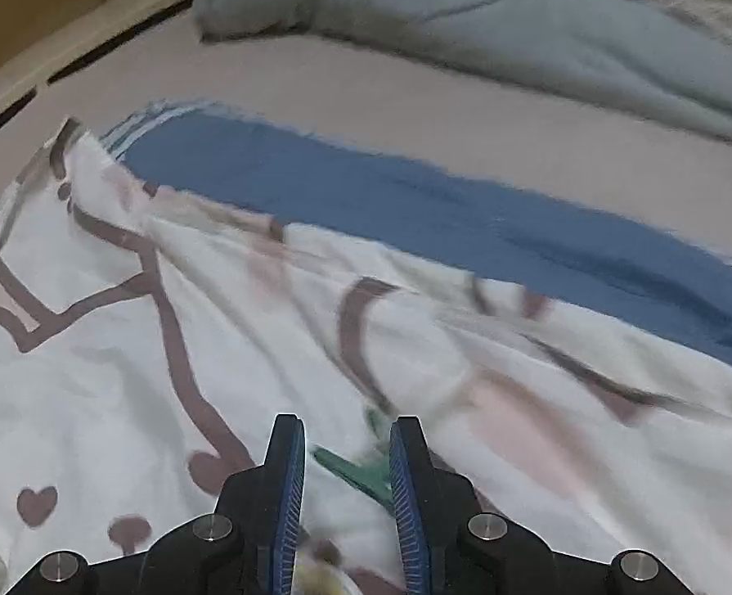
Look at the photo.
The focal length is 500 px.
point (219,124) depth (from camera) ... 14.2 inches
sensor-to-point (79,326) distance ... 9.9 inches
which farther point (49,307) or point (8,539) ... Point (49,307)
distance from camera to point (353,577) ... 6.5 inches
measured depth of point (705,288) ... 8.0 inches
